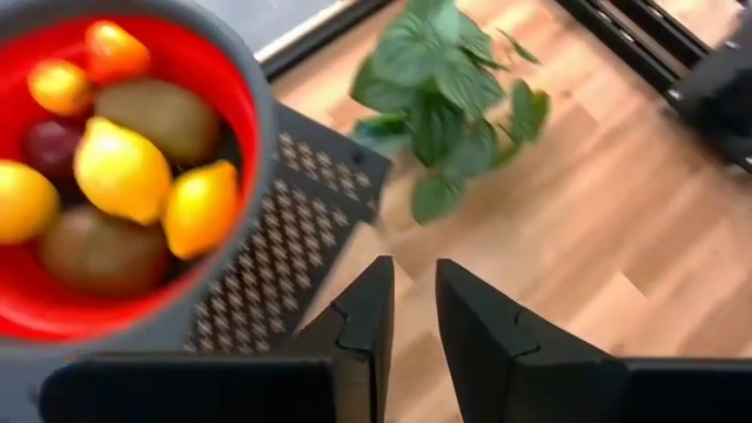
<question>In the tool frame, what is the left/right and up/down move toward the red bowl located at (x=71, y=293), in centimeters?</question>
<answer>18.1 cm to the left and 5.7 cm down</answer>
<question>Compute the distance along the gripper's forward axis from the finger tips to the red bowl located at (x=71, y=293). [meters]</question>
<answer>0.084 m</answer>
